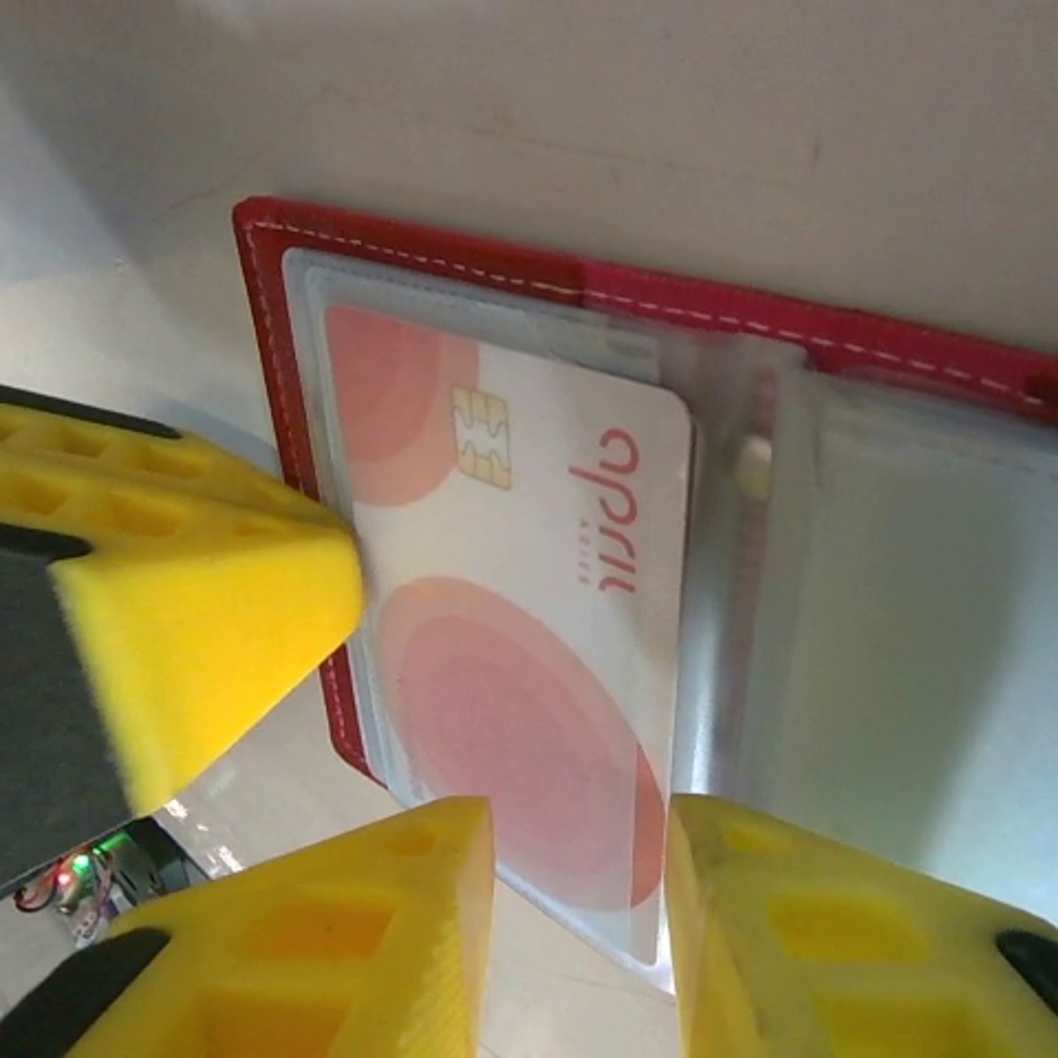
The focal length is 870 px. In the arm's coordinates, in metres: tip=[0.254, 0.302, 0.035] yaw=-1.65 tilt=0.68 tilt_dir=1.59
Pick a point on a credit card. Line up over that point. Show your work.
Credit card: at (508, 596)
Where the gripper would land: (660, 759)
Error right in the image ≈ -0.023 m
Error up in the image ≈ 0.013 m
Image right, in the arm's axes = (cos(yaw), sin(yaw)) = (cos(-1.65), sin(-1.65)) = (-0.079, -0.997)
Image up, in the arm's axes = (-sin(yaw), cos(yaw)) = (0.997, -0.079)
Move = error right × image right + error up × image up = -0.023 × (-0.079, -0.997) + 0.013 × (0.997, -0.079) = (0.015, 0.022) m
New position = tip + move = (0.254, 0.302) + (0.015, 0.022) = (0.269, 0.324) m
Distance to move = √(0.015² + 0.022²) = 0.027 m
Lined up to begin with (within 0.02 m)? 0.027 ≥ 0.02, so no
